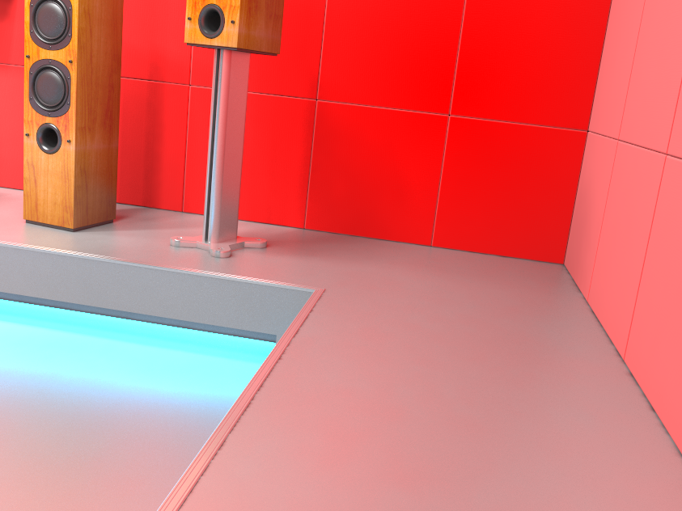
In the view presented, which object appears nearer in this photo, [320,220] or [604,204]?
[604,204]

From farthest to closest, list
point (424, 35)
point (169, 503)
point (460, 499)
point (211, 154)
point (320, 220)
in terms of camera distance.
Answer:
point (320, 220), point (424, 35), point (211, 154), point (460, 499), point (169, 503)

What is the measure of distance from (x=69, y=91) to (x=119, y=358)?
34.5 inches

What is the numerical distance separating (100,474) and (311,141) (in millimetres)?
1579

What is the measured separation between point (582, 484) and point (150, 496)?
0.82 meters

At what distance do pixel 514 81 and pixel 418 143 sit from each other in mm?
407

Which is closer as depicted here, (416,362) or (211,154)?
(416,362)

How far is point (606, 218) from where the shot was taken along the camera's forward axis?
6.90 ft

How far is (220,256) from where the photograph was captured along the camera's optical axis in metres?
2.26

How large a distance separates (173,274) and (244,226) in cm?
69

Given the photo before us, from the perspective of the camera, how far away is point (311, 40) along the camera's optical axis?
265cm

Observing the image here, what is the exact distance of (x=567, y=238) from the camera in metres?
2.66

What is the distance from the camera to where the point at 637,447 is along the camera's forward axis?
129 cm

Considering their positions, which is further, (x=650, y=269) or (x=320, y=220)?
(x=320, y=220)

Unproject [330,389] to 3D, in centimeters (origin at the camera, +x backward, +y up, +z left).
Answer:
(-140, -26, 2)

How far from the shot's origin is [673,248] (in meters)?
1.47

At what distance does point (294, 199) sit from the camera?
2794mm

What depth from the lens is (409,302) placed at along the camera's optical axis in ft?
6.59

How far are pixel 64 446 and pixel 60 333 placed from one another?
69 cm

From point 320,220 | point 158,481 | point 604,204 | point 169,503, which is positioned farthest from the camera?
point 320,220

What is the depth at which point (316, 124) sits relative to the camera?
2718 millimetres

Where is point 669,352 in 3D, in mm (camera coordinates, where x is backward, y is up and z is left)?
(-1413, -192, -649)

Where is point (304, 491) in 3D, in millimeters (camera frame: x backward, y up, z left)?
(-1049, -343, 53)
